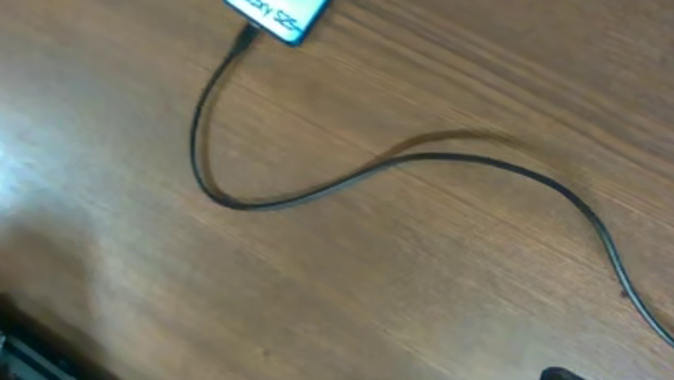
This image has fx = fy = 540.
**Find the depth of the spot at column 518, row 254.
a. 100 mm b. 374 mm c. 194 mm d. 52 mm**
b. 374 mm

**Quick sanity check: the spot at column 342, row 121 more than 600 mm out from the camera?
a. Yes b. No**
b. No

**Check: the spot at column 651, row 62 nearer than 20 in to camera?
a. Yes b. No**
a. Yes

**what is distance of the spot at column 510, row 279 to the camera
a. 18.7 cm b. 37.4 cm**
b. 37.4 cm

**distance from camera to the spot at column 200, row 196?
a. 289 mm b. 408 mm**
b. 408 mm

